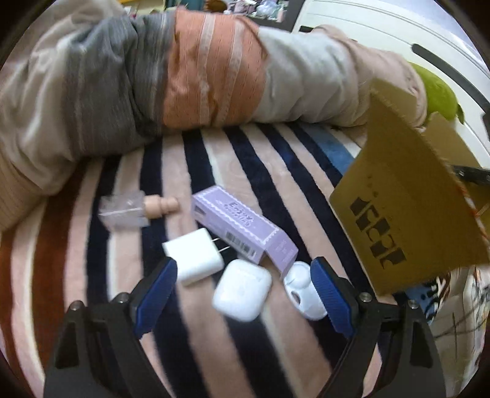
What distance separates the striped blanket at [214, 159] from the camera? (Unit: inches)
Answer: 10 inches, roughly.
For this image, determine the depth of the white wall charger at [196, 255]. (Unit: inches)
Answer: Maybe 6 inches.
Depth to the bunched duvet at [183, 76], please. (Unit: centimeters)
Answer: Roughly 19 centimeters.
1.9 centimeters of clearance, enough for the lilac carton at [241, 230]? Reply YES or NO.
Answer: NO.
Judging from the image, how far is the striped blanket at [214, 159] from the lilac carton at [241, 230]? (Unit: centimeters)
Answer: roughly 14 centimeters
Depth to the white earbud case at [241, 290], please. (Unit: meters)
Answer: 0.15 meters.
